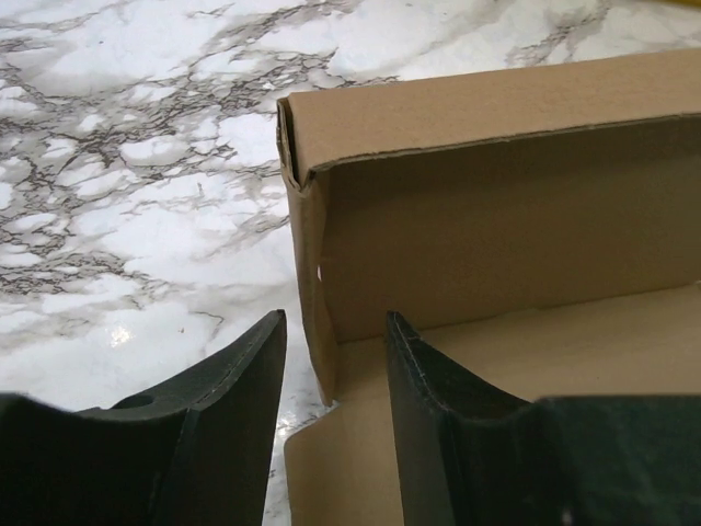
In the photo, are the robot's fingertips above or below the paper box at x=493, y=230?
below
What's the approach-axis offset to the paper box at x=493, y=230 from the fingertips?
21 mm
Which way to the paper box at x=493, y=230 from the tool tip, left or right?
right
